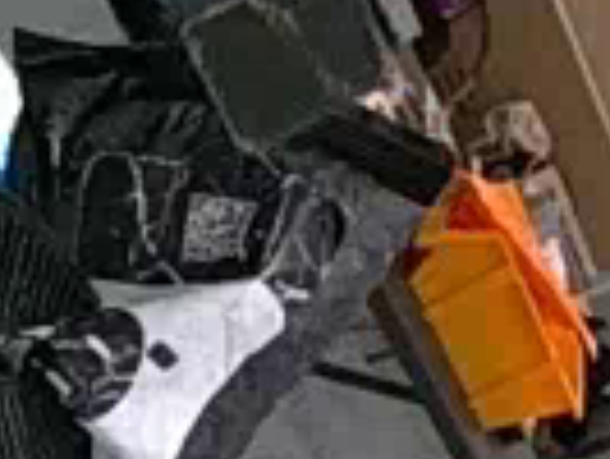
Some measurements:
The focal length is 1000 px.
the spot at pixel (593, 103) observed depth: 3.6 meters
more remote of the spot at pixel (300, 433) and the spot at pixel (607, 84): the spot at pixel (607, 84)
lens-to-spot at pixel (451, 227) distance: 1.4 meters
the spot at pixel (593, 103) ↔ the spot at pixel (497, 374) distance: 2.4 meters
